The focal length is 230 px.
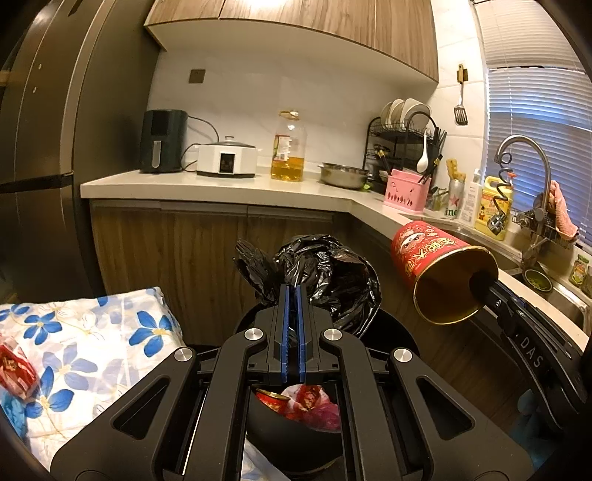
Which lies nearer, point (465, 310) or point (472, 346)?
point (465, 310)

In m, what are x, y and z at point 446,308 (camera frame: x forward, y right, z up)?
(0.139, 0.118, -0.057)

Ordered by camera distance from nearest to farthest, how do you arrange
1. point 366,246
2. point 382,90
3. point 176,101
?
point 366,246
point 176,101
point 382,90

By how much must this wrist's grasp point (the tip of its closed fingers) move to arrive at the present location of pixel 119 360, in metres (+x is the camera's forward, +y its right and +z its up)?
(0.077, -0.245, -0.141)

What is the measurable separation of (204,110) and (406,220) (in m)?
1.117

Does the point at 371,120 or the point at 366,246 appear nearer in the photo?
the point at 366,246

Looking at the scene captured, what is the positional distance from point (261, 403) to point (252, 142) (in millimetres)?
1194

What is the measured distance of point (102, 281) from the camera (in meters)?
0.667

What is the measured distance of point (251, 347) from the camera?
7.3 centimetres

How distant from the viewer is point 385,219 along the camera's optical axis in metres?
0.542

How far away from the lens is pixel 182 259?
71.1cm

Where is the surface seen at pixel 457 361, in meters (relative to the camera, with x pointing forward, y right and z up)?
(0.289, 0.306, -0.236)

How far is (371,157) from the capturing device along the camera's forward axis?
128.5 centimetres

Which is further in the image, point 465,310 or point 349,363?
point 465,310

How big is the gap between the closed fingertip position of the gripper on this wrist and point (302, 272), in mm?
18

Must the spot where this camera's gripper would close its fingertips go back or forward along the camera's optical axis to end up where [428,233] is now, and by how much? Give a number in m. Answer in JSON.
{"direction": "forward", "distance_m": 0.021}

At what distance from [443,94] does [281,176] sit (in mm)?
1025

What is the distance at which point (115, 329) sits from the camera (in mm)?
257

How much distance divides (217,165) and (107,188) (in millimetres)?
449

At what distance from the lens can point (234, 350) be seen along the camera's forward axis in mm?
70

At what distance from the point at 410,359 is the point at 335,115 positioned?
1.360 metres

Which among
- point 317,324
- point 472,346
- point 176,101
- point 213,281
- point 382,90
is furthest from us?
point 382,90

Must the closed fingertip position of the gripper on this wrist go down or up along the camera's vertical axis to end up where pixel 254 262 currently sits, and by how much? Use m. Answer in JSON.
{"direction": "up", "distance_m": 0.019}

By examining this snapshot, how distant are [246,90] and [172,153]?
0.539 m

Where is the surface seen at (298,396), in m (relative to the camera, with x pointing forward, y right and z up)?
(0.355, 0.009, -0.310)

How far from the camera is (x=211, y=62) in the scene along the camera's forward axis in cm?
92.4

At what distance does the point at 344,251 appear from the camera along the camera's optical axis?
158mm
